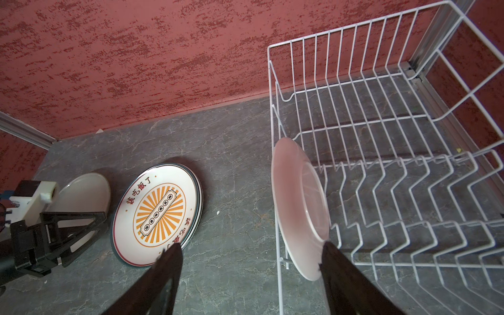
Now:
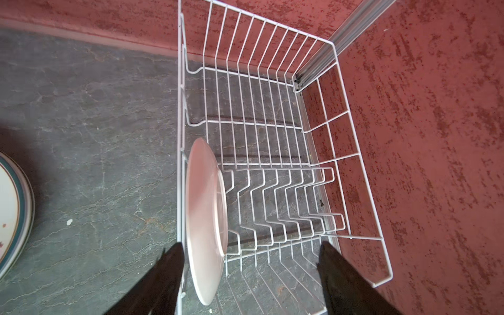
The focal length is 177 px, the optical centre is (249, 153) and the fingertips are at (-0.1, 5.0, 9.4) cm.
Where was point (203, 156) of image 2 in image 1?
[287, 148]
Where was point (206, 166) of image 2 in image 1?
[291, 154]
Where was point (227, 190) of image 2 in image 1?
[329, 193]
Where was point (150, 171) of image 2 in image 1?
[261, 179]
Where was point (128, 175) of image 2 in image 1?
[248, 182]
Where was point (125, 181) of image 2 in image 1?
[246, 186]
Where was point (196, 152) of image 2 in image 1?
[279, 146]
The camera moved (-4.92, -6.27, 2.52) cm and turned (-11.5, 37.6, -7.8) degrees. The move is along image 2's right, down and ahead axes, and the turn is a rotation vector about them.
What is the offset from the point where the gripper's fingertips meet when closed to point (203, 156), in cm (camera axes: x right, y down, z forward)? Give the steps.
In image 1: (287, 148)
Lens distortion: small
Corrected for the turn = (287, 148) rotated by (11.5, -37.6, 7.8) degrees = (167, 106)
Disparity in y = 106 − 156 = -50 px
Pixels from centre = 106 − 153 = -47 px
Depth = (focal length × move down − pixels from centre × move ahead) / disparity = (177 × (-6.27) − (-47) × 2.52) / (-50) = (-1109.79 − (-118.44)) / (-50) = -991.35 / (-50) = 19.8 cm
Right of the camera = (x − centre x) × depth / focal length = (203 − 249) × 19.8 / 177 = -5.1 cm
Down from the camera = (y − centre y) × depth / focal length = (156 − 153) × 19.8 / 177 = 0.3 cm
Offset = (right, down, depth) − fingertips = (-5.1, 0.3, 19.8) − (-0.1, 5.0, 9.4) = (-5.0, -4.7, 10.4) cm
If I closed now, would that point be between the fingertips? no
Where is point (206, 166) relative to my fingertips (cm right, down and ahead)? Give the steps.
In image 1: (291, 154)
Lens distortion: small
Corrected for the turn = (291, 154) rotated by (11.5, -37.6, 7.8) degrees = (171, 113)
Disparity in y = 113 − 166 = -53 px
Pixels from centre = 113 − 153 = -40 px
Depth = (focal length × move down − pixels from centre × move ahead) / disparity = (177 × (-6.27) − (-40) × 2.52) / (-53) = (-1109.79 − (-100.8)) / (-53) = -1008.99 / (-53) = 19.0 cm
Right of the camera = (x − centre x) × depth / focal length = (206 − 249) × 19.0 / 177 = -4.6 cm
Down from the camera = (y − centre y) × depth / focal length = (166 − 153) × 19.0 / 177 = 1.4 cm
Offset = (right, down, depth) − fingertips = (-4.6, 1.4, 19.0) − (-0.1, 5.0, 9.4) = (-4.5, -3.6, 9.6) cm
If I closed now, would that point be between the fingertips? no
